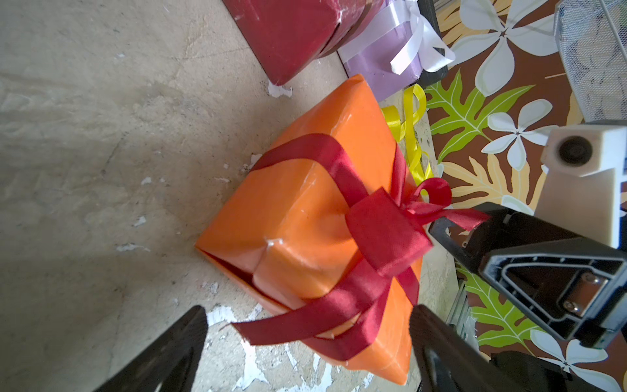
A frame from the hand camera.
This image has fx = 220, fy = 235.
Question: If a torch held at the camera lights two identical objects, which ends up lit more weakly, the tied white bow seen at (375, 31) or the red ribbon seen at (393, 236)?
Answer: The tied white bow

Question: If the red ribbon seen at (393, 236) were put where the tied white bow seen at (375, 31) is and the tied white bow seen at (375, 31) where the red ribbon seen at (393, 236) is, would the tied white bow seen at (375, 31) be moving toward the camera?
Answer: Yes

